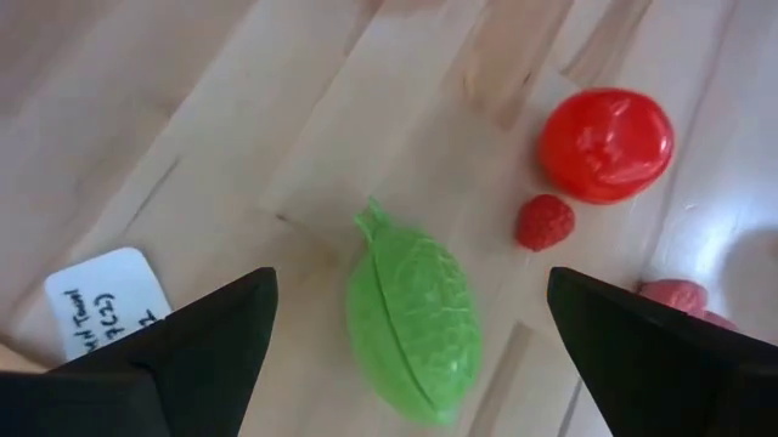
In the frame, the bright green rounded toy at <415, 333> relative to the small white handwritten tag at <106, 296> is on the right.
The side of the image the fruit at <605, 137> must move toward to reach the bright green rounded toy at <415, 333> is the left.
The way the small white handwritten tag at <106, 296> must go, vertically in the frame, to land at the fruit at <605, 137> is up.
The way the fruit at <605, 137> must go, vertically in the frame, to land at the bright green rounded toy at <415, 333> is down.
